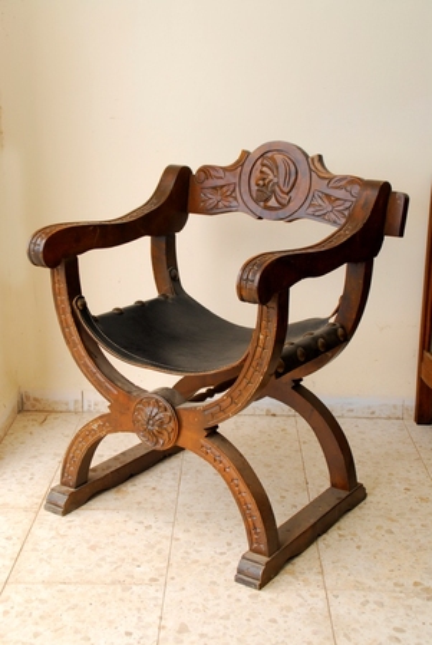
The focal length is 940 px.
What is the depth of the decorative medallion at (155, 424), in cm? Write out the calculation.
Edges: (155, 392), (155, 450)
Real size ≈ 12.7 cm
Size in pixels = 450 - 392 = 58 px
Depth = focal length * real size / size in pixels = 940 * 12.7 / 58 = 205.8 cm
